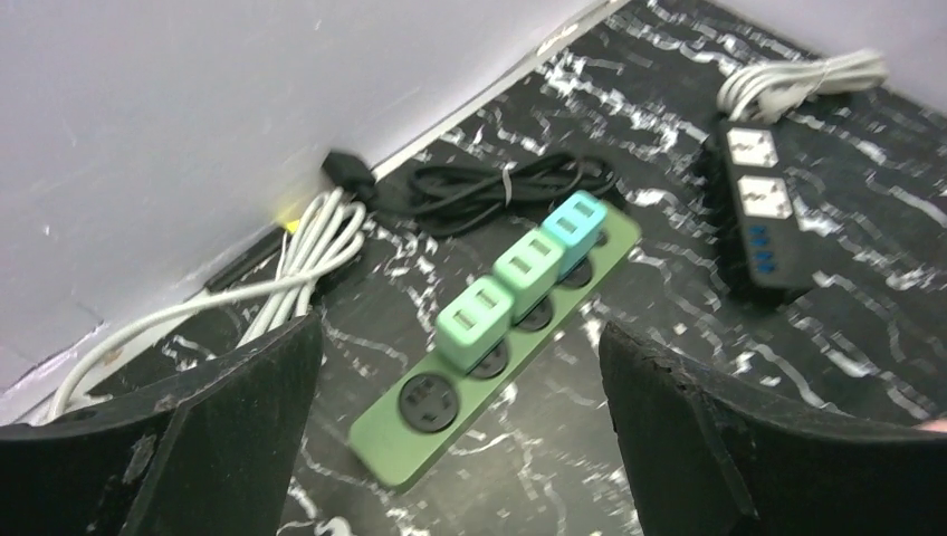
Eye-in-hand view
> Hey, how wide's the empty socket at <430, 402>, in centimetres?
3.5
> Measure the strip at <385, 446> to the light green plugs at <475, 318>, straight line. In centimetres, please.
8.9
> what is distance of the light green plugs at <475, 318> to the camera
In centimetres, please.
26.0
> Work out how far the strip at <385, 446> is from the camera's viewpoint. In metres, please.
0.270
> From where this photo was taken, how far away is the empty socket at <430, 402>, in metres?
0.282
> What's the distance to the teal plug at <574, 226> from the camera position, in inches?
11.7
